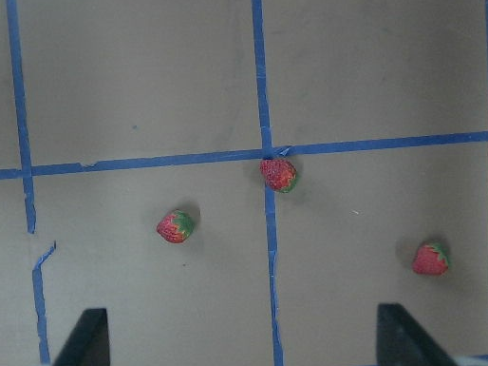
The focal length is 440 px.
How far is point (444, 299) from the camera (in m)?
0.463
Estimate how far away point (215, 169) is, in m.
0.446
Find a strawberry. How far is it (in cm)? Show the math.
Position in the image: (279, 174)
Endpoints: (263, 175), (297, 175)
Size in pixels = 297 - 263 = 34 px
Real size ≈ 3.2 cm
Depth = focal length × real size / size in pixels = 440 × 3.2 / 34 = 41.4 cm
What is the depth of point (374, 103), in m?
0.444
